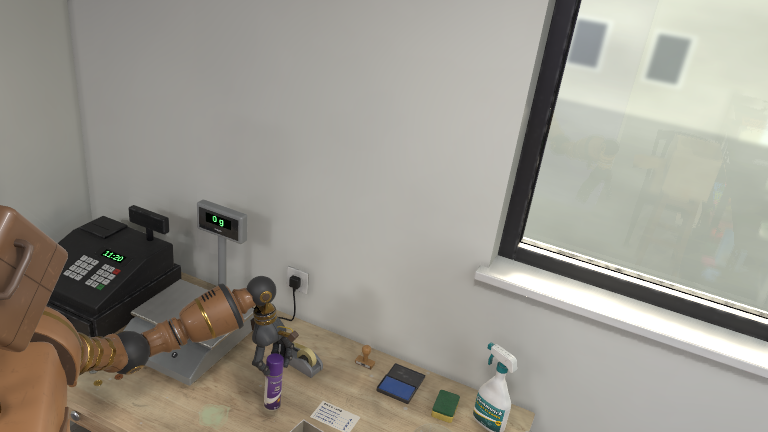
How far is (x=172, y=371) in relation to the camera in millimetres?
1873

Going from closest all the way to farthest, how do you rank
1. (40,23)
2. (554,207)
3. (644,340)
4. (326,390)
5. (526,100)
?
(526,100)
(644,340)
(326,390)
(40,23)
(554,207)

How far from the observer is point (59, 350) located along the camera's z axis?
107.4 centimetres

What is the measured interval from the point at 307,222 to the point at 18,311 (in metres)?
1.255

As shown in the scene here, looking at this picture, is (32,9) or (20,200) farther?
(20,200)

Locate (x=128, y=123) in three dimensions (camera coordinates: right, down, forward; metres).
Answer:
(-0.906, -0.328, 2.229)

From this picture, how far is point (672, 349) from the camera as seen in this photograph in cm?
168.0

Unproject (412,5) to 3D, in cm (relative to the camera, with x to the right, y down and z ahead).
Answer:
(7.4, -54.5, 162.6)

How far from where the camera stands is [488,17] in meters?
1.556

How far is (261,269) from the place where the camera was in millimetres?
2222

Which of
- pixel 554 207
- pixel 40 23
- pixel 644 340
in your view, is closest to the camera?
pixel 644 340

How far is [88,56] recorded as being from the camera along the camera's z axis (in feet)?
7.178

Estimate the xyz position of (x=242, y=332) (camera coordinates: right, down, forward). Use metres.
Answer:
(-0.463, 0.381, 2.055)

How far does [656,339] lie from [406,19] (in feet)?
3.489

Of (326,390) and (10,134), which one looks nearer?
(326,390)

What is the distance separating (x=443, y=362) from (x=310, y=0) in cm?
117.7

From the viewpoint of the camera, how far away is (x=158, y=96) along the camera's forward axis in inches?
83.45

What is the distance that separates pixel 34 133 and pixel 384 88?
1.278m

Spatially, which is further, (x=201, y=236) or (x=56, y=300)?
(x=201, y=236)

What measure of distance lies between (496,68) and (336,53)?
0.463 m

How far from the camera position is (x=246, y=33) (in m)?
1.875

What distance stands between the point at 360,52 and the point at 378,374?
1.002 m

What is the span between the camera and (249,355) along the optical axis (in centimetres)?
202.9
